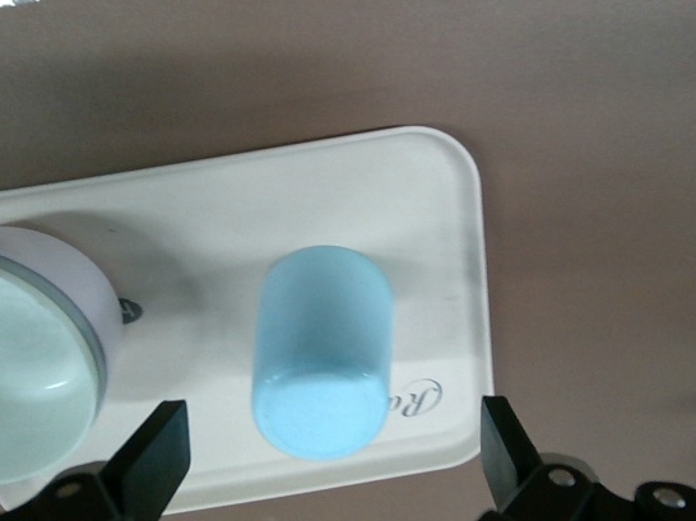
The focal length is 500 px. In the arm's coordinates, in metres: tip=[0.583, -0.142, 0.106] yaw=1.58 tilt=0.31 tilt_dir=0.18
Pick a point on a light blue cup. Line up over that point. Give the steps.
Light blue cup: pixel (323, 348)
Going straight down, the gripper lands at: (337, 344)
Error right in the image ≈ -0.006 m
Error up in the image ≈ 0.000 m
Image right, in the arm's axes = (cos(yaw), sin(yaw)) = (cos(1.58), sin(1.58)) = (-0.009, 1.000)
Image up, in the arm's axes = (-sin(yaw), cos(yaw)) = (-1.000, -0.009)
Move = error right × image right + error up × image up = -0.006 × (-0.009, 1.000) + 0.000 × (-1.000, -0.009) = (0.000, -0.006) m
New position = tip + move = (0.583, -0.142) + (0.000, -0.006) = (0.583, -0.148) m
Length of the move = √(0.000² + (-0.006)²) = 0.006 m
Lined up already (within 0.02 m)? 0.006 < 0.02, so yes
